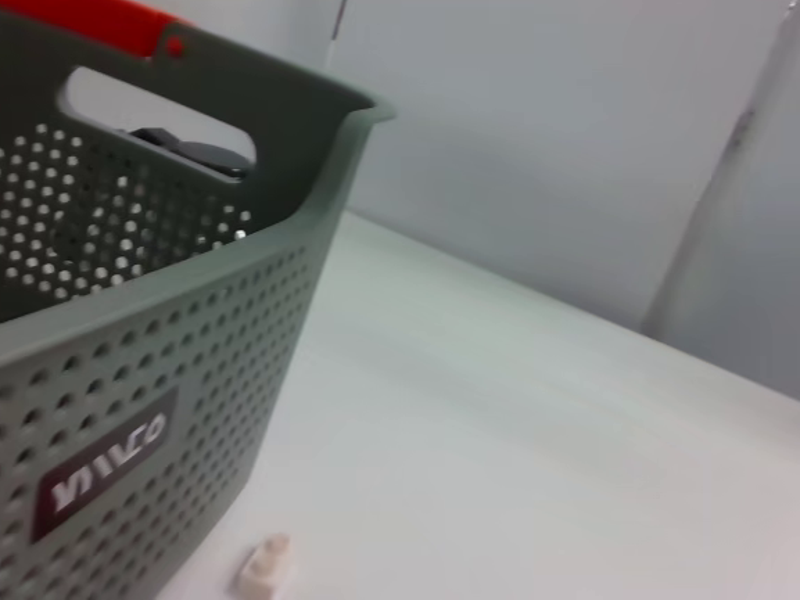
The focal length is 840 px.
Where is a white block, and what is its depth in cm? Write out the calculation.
Pixel: (264, 568)
Opposite edges: (248, 557), (282, 575)
Size in the image = √((282 - 248)² + (575 - 557)²) = 38 px
True size ≈ 1.6 cm
Depth = focal length · true size / size in the image = 840 · 1.6 / 38 = 35.4 cm
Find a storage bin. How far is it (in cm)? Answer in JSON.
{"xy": [121, 392], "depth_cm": 22.1}
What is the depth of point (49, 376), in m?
0.189
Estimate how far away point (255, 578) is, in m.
0.341
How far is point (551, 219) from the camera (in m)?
0.828
